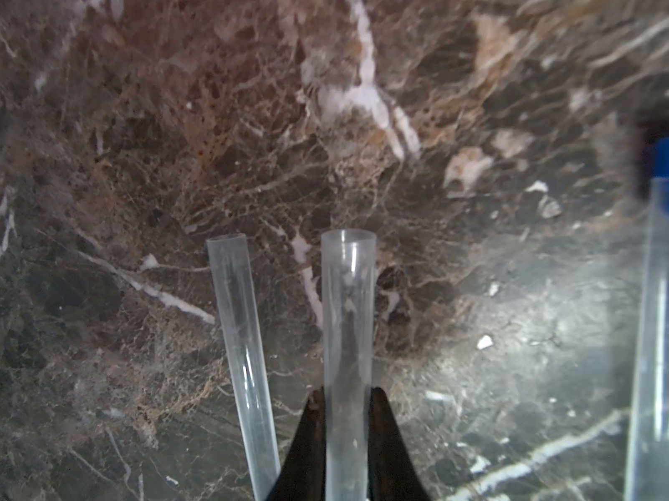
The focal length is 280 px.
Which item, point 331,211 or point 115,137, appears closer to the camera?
point 331,211

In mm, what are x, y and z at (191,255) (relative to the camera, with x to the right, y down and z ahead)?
(-66, 2, 132)

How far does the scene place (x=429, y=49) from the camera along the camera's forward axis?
89mm

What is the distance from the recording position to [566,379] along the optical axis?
0.322 feet

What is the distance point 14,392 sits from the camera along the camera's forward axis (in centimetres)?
19.7

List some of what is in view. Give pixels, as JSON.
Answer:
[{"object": "clear test tube", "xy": [348, 304]}]

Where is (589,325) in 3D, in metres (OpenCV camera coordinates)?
(0.085, 0.023, 0.093)

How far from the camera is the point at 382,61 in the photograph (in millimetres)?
93

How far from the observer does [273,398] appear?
13.7 centimetres

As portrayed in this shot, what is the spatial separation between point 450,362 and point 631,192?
77 millimetres

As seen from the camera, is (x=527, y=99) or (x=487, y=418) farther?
(x=487, y=418)

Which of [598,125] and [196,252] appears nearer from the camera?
[598,125]

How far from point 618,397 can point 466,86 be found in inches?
4.36

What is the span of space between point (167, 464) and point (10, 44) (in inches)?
8.63

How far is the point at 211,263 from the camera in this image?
126 mm

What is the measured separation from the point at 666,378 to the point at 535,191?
71 mm

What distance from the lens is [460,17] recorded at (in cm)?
8.5

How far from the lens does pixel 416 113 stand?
0.307 ft
